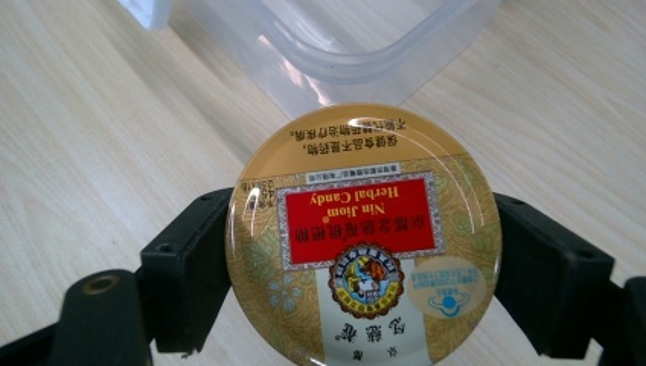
Operator: Which is nearer to the camera, would you say: the round candy tin at (363, 235) or the surface at (566, 28)?
Robot: The round candy tin at (363, 235)
Operator: Tell me how far into the scene the surface at (32, 165) sits, measured from the camera.
Robot: 224 mm
Operator: Determine the distance from the surface at (566, 28) to the round candy tin at (363, 235).
Robot: 311 mm
Operator: Range to the surface at (201, 220)?
Robot: 77 mm
Operator: What's the distance to the surface at (549, 20) from the camera position?
Robot: 276 mm
Operator: How far does the surface at (32, 165) sit from the surface at (466, 141)?
Robot: 305 mm
